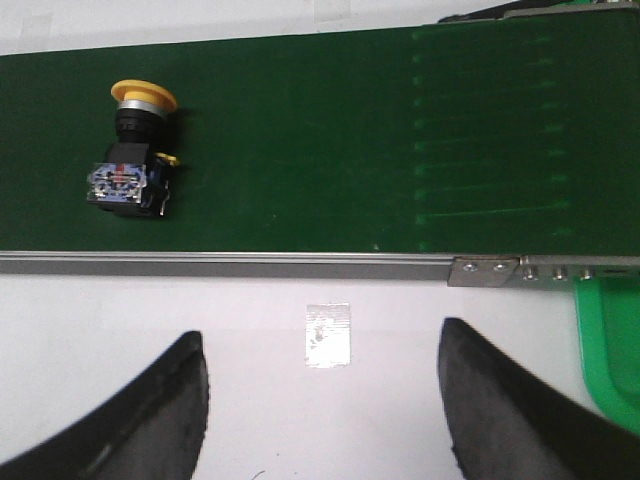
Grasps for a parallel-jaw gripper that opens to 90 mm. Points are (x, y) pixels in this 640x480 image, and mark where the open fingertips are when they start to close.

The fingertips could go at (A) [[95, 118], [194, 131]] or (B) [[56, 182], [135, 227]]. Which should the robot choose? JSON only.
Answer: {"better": "A", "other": "slips"}

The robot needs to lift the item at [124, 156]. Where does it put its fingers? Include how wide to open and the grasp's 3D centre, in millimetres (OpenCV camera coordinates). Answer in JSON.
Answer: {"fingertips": [[122, 225], [188, 99]], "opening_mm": 90, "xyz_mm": [-100, -42, 309]}

